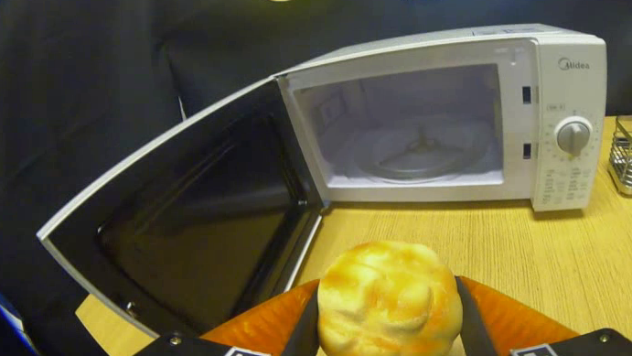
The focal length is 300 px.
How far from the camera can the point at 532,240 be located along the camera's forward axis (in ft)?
0.873

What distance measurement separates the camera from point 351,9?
2.012 feet

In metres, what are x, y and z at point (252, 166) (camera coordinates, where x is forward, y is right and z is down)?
(0.334, -0.072, -0.015)

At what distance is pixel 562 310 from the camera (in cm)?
18.1

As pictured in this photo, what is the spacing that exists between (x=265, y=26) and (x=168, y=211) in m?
0.723

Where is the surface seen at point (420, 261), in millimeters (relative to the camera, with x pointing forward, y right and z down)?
(121, 44, 42)

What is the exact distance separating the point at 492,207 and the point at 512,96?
174 millimetres

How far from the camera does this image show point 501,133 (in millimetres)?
281

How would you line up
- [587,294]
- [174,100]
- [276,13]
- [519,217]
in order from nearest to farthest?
[587,294] < [519,217] < [276,13] < [174,100]

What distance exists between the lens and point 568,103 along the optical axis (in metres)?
0.203

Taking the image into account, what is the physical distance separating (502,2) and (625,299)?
64.8 centimetres

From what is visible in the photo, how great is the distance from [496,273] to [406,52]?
0.279 metres

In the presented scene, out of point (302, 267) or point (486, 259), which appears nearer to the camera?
point (486, 259)

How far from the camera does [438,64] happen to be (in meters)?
0.259

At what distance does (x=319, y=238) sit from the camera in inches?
16.38

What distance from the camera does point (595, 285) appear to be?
178 millimetres

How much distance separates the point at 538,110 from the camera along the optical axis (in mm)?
227

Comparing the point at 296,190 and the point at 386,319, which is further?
the point at 296,190

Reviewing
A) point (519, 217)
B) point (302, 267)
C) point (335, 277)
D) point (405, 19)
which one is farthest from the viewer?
point (405, 19)

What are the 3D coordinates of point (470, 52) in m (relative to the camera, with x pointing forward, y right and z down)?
(0.238, 0.143, -0.141)

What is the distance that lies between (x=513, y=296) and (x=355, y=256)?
0.697 ft

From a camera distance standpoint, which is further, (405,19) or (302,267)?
(405,19)

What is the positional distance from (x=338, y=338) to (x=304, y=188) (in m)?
0.332
